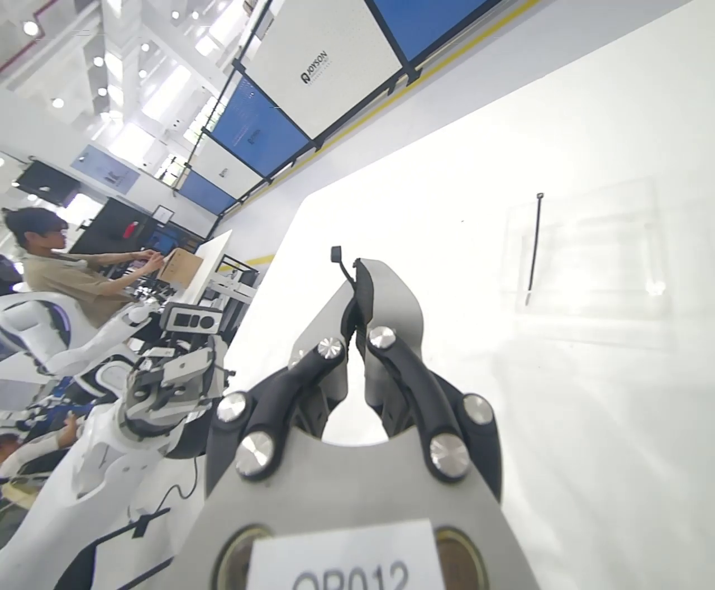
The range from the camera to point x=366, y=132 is 88.1 inches.
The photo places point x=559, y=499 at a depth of 6.4 inches.
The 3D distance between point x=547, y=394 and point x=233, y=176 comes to 181.7 inches.
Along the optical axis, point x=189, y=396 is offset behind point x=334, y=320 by 5.8 inches.
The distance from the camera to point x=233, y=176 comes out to 153.6 inches.
